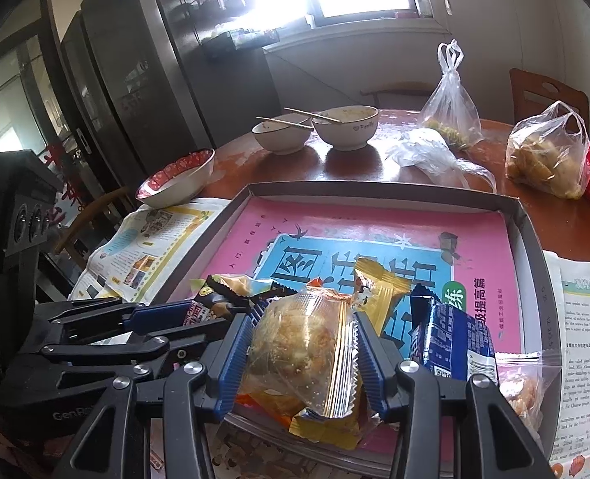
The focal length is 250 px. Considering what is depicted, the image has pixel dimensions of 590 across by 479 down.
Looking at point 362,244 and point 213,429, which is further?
point 362,244

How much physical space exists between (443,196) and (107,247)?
54.2 centimetres

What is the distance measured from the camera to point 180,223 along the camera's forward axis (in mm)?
367

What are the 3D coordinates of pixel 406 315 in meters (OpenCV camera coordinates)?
(0.078, 0.053, 0.160)

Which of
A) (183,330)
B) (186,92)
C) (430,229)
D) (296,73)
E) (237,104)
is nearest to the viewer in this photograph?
(183,330)

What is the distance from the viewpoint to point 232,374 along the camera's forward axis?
0.082 meters

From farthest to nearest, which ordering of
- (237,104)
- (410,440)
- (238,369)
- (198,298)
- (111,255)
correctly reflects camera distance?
(237,104) → (111,255) → (198,298) → (238,369) → (410,440)

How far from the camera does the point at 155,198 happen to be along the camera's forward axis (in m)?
0.384

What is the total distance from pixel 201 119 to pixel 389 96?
0.848 metres

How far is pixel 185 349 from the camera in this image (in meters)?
0.112

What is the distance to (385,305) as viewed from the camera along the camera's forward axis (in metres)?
0.134

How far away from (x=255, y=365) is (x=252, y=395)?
3.9 centimetres

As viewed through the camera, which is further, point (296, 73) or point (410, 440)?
point (296, 73)

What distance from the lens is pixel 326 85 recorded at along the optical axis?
1.099 m

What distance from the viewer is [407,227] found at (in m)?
0.220

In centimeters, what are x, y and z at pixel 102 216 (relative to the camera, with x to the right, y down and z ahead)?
(-133.3, -18.4, 137.7)

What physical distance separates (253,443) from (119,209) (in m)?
1.858

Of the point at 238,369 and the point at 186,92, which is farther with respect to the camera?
the point at 186,92

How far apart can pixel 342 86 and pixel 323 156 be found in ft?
3.030

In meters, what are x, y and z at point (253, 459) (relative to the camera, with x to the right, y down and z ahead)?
(-0.029, 0.144, 0.117)

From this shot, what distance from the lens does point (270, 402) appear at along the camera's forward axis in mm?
118

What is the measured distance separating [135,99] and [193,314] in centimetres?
105.4

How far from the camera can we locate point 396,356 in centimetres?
8.1
